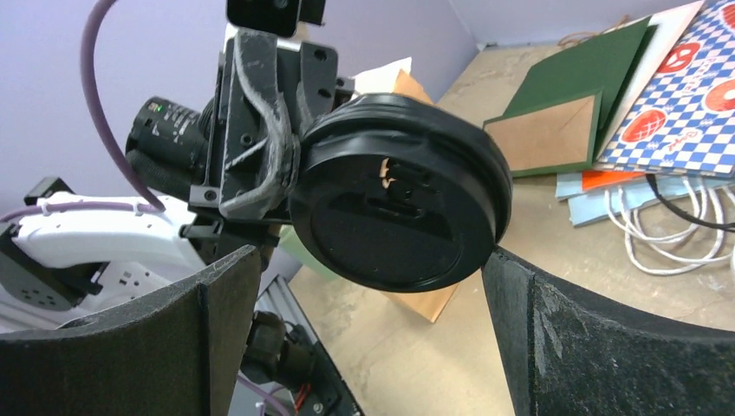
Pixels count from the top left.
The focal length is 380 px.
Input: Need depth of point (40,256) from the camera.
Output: It's roughly 0.362m from the lens.
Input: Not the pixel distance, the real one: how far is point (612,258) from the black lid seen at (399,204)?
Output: Straight line: 0.392m.
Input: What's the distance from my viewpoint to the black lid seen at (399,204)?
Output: Roughly 0.125m.
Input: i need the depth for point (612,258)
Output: 0.416m.
